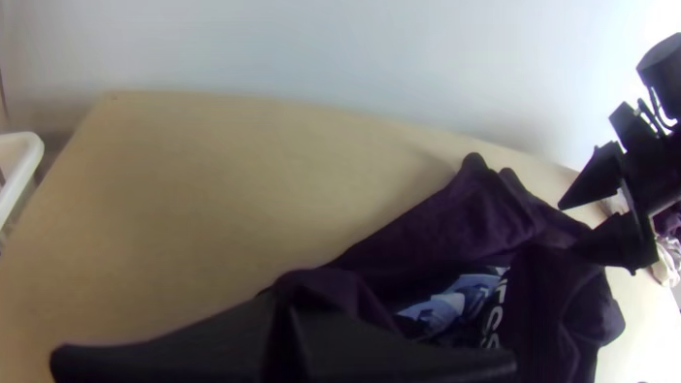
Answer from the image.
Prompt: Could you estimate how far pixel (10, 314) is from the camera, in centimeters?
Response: 15.1

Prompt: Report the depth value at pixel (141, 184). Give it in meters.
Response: 0.294

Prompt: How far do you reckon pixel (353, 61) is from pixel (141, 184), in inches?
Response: 16.7

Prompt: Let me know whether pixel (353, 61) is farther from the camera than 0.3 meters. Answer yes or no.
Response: yes

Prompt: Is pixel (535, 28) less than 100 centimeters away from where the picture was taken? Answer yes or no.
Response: yes

